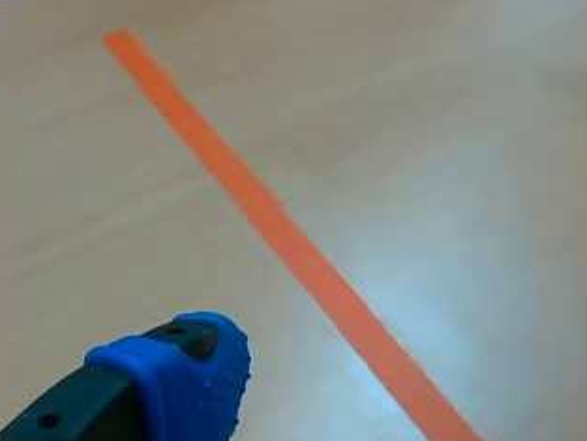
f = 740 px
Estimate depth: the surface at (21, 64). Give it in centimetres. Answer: about 52.2 centimetres
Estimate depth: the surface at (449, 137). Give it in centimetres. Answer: about 43.8 centimetres
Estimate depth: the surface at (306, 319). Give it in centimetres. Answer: about 36.2 centimetres
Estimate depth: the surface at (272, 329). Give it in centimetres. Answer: about 36.0 centimetres
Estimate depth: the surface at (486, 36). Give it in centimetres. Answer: about 49.9 centimetres
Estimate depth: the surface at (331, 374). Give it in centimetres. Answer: about 34.0 centimetres
